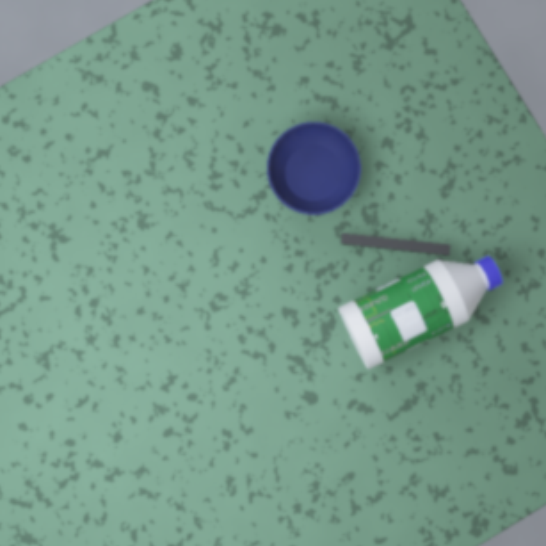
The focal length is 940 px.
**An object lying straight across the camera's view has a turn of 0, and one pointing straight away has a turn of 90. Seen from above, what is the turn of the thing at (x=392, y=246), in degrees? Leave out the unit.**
6

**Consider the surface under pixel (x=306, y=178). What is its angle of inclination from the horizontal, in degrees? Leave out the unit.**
0

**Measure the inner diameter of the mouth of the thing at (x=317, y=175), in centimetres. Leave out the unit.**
8.6

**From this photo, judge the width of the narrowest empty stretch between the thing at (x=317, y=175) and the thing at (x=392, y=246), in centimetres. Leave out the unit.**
2.4

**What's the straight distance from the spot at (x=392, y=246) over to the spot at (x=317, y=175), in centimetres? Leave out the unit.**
10.2

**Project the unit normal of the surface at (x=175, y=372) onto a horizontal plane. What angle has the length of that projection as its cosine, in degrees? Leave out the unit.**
90

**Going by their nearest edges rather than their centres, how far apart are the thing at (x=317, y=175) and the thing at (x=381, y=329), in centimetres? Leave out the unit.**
8.6

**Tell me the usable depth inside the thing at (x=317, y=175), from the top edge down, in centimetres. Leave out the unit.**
2.6

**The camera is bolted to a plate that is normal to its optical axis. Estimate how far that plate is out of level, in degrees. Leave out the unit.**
5

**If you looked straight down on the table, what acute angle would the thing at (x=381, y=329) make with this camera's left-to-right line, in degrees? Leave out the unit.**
26

